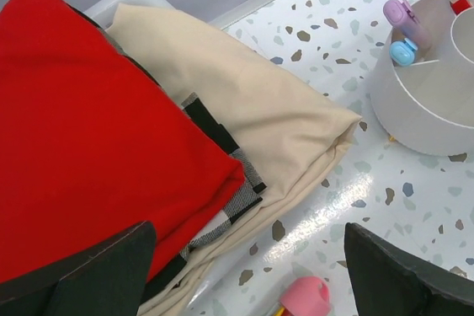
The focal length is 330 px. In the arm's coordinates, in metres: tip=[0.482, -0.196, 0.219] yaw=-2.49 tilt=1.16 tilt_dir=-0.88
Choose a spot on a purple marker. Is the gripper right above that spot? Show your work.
Purple marker: pixel (400, 16)
Where the gripper would land: (269, 259)
Offset right in the picture ≈ 0.112 m
Offset up in the picture ≈ 0.180 m
Picture right, in the arm's axes = (cos(yaw), sin(yaw)) = (cos(-2.49), sin(-2.49)) = (-0.795, -0.606)
Picture up, in the arm's axes = (-sin(yaw), cos(yaw)) = (0.606, -0.795)
Move = offset right * picture right + offset up * picture up = 0.112 * (-0.795, -0.606) + 0.180 * (0.606, -0.795) = (0.020, -0.211) m
Target = tip + move = (0.482, -0.196) + (0.020, -0.211) = (0.502, -0.407) m
Length of the move = sqrt(0.020^2 + (-0.211)^2) = 0.212 m
Lined up (within 0.02 m)? 0.212 >= 0.02, so no
